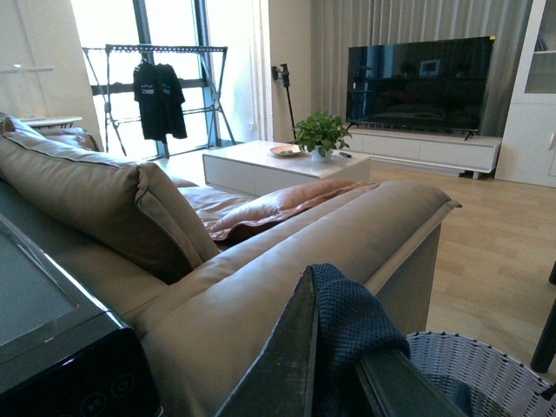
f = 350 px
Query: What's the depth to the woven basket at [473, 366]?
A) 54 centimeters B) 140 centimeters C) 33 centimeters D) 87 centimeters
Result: D) 87 centimeters
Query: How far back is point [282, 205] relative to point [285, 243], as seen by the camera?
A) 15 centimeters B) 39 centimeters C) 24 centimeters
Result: B) 39 centimeters
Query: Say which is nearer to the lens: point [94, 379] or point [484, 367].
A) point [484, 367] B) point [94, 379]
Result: B) point [94, 379]
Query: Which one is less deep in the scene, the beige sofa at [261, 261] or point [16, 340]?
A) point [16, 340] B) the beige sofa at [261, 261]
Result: A) point [16, 340]
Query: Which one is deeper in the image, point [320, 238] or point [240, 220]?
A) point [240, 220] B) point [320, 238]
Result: A) point [240, 220]
